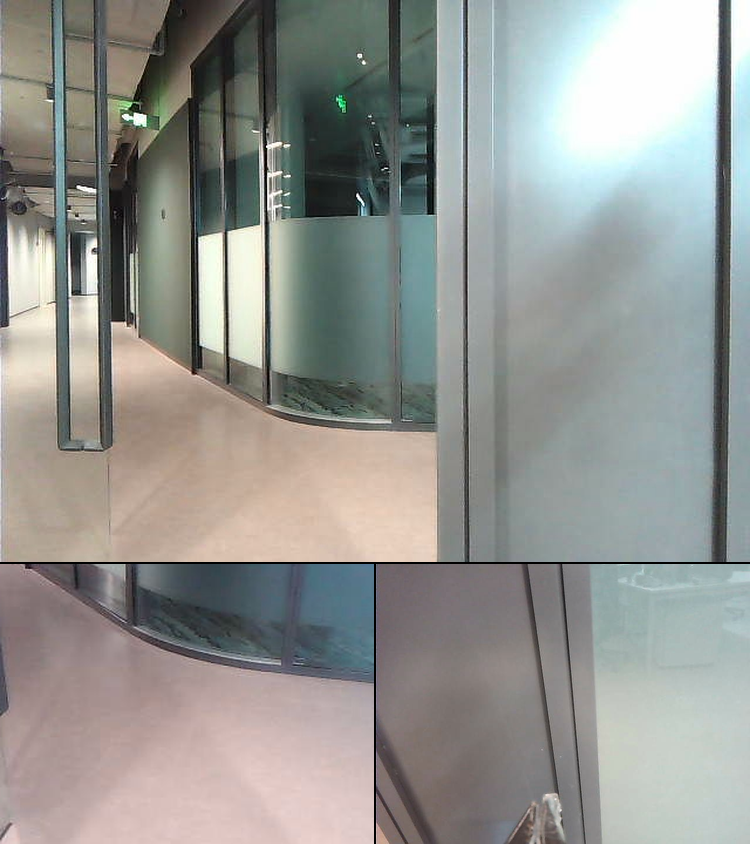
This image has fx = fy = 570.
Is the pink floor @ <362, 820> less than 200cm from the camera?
yes
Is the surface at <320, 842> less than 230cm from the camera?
yes
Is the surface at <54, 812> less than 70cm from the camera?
no
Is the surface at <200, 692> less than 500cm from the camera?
yes
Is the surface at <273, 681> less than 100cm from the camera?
no
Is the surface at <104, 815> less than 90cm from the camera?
no
